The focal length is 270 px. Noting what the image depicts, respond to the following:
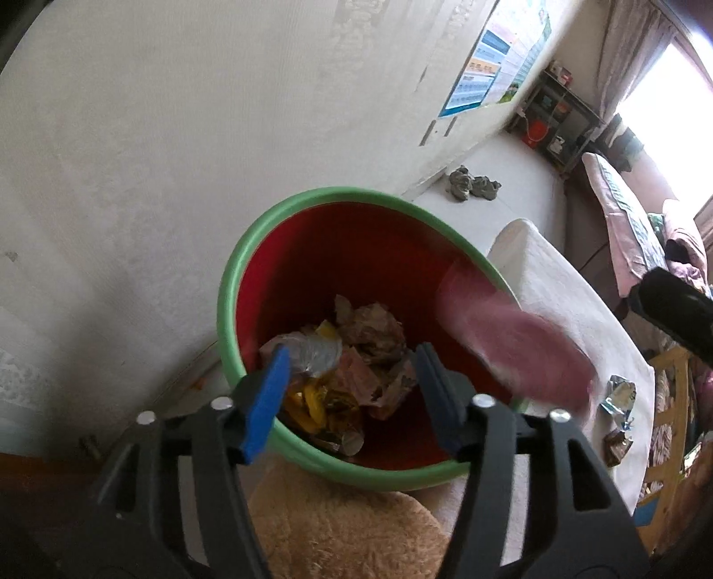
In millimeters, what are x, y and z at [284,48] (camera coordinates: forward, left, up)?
(173, 62, 204)

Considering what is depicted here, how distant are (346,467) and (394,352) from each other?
19.7 cm

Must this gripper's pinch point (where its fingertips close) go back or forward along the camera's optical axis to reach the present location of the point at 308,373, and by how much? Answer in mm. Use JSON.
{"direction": "forward", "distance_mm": 125}

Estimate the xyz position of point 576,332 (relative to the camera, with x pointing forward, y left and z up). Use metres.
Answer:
(0.266, -0.288, -0.068)

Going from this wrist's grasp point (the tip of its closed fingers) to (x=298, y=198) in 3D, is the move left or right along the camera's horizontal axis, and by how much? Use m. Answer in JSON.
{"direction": "left", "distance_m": 0.045}

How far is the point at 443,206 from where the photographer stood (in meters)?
1.006

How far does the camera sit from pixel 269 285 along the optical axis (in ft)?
0.779

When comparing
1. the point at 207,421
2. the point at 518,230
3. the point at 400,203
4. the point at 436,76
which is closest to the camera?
the point at 207,421

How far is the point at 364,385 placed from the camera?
0.972 ft

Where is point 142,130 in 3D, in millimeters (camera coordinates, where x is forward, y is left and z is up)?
(133, 156, 109)

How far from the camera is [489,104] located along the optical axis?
0.877 metres

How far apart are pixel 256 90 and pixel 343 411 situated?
328mm

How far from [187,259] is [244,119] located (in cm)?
17.2

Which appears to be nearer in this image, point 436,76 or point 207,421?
point 207,421

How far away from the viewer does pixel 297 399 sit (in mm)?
246

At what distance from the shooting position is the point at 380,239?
28.3 cm

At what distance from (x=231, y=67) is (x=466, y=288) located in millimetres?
290

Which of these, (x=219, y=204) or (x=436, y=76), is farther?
(x=436, y=76)

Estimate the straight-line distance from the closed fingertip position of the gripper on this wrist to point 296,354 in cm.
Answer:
14.2

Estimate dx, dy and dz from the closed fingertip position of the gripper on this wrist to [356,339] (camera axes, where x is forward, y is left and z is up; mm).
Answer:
(178, -2, -33)

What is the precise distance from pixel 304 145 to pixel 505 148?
73.20 inches

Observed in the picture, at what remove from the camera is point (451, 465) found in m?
0.119

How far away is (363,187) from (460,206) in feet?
2.112

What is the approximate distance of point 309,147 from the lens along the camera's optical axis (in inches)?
12.61

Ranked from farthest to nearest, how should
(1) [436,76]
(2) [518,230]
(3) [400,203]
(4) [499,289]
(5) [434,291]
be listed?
(1) [436,76], (2) [518,230], (5) [434,291], (3) [400,203], (4) [499,289]

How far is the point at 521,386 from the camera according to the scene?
165mm

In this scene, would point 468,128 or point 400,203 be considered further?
point 468,128
